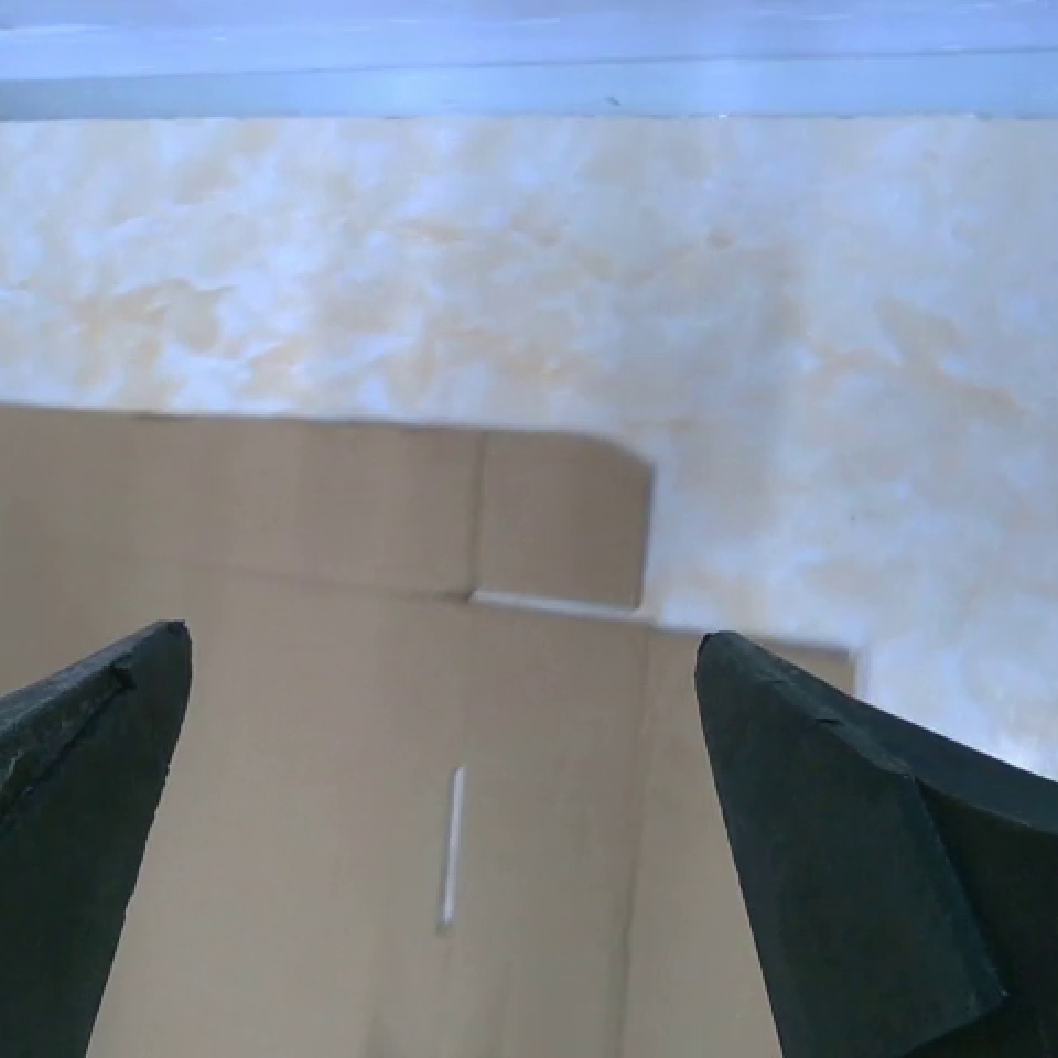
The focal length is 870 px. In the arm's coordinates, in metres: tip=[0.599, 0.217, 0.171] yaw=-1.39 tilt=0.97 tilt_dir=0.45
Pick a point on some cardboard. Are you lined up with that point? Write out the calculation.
Cardboard: pixel (318, 552)
Going straight down, the gripper lands at: (597, 618)
Offset right in the image ≈ -0.105 m
Offset up in the image ≈ 0.021 m
Image right, in the arm's axes = (cos(yaw), sin(yaw)) = (cos(-1.39), sin(-1.39)) = (0.180, -0.984)
Image up, in the arm's axes = (-sin(yaw), cos(yaw)) = (0.984, 0.180)
Move = offset right × image right + offset up × image up = -0.105 × (0.180, -0.984) + 0.021 × (0.984, 0.180) = (0.002, 0.107) m
Target = tip + move = (0.599, 0.217) + (0.002, 0.107) = (0.601, 0.324) m
Distance to move = √(0.002² + 0.107²) = 0.107 m
Lined up (within 0.02 m)? 0.107 ≥ 0.02, so no
